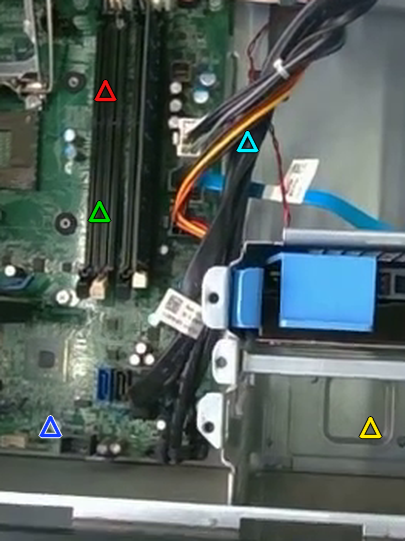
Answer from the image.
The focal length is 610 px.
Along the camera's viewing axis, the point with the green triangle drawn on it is 31.8cm out.
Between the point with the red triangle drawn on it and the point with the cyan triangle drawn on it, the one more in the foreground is the point with the cyan triangle drawn on it.
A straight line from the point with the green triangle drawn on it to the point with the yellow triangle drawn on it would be 17.9cm long.
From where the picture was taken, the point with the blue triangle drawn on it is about 31.5cm away.
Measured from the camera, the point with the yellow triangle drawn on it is 31.1cm away.
